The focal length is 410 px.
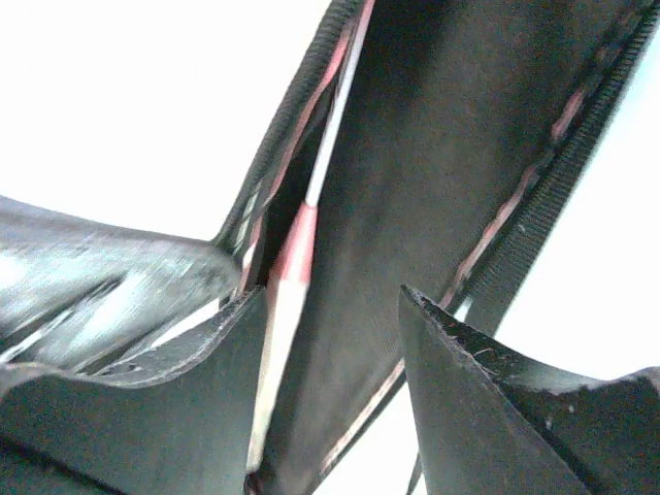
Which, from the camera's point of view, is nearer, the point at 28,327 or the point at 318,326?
the point at 28,327

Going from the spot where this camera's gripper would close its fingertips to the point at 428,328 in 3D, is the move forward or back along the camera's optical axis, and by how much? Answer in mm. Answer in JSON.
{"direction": "back", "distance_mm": 46}

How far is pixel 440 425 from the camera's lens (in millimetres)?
93

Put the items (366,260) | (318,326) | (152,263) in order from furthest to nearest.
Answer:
(318,326) → (366,260) → (152,263)

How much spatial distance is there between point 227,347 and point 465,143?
13.2 centimetres

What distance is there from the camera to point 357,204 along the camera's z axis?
21.7 cm

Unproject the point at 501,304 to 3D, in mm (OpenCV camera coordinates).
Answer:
(72, 24, 174)

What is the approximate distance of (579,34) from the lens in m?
0.141

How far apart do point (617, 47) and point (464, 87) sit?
54mm

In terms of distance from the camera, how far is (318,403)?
0.844 ft

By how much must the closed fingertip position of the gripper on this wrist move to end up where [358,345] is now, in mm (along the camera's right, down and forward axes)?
(15, 37, 78)

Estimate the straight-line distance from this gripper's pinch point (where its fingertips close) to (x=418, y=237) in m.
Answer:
0.066

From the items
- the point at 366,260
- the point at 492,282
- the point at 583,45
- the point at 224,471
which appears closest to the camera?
the point at 224,471

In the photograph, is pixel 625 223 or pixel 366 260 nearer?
pixel 625 223

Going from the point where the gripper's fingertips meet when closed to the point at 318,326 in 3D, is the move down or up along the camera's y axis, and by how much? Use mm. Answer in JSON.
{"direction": "down", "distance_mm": 29}

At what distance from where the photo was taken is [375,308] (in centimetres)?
21.7

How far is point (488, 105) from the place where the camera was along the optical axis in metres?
0.165

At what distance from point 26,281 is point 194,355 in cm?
6.1

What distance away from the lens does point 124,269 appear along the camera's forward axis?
11.7cm

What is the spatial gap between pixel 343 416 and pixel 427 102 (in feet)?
0.598

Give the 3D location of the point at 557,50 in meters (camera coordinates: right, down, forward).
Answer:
(0.082, -0.073, 0.146)

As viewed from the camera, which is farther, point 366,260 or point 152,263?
point 366,260

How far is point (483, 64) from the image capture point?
16.4 cm

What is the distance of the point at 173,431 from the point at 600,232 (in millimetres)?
154

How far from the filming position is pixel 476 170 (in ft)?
0.561

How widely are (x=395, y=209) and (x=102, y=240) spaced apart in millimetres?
132

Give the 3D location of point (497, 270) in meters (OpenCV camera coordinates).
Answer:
(0.070, 0.009, 0.172)
